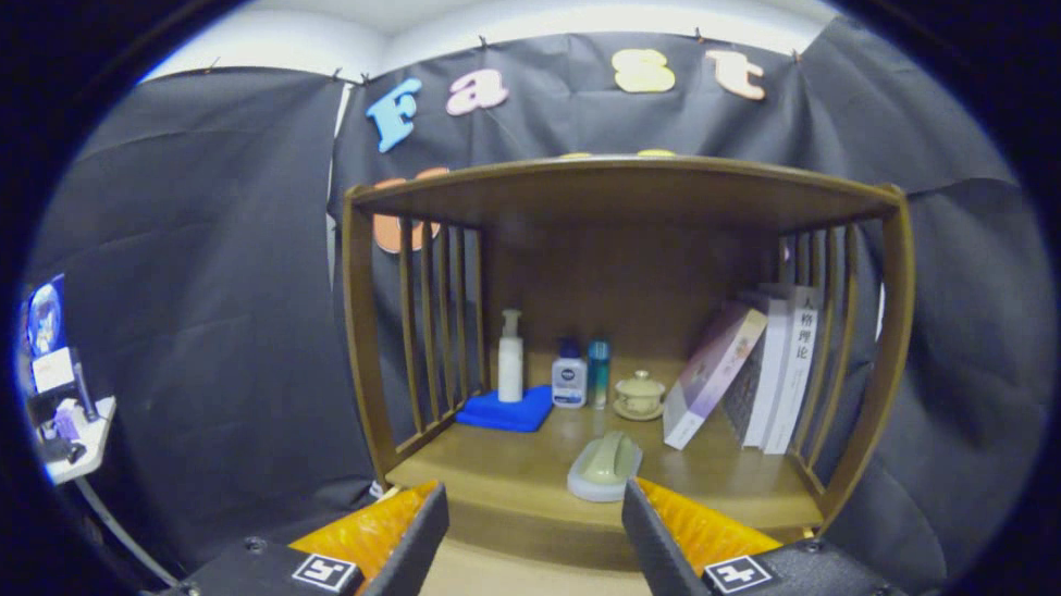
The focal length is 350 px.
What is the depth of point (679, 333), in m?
0.57
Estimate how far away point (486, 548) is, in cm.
39.1
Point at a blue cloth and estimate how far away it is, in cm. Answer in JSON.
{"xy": [497, 416], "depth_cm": 54.4}
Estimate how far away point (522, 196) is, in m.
0.35
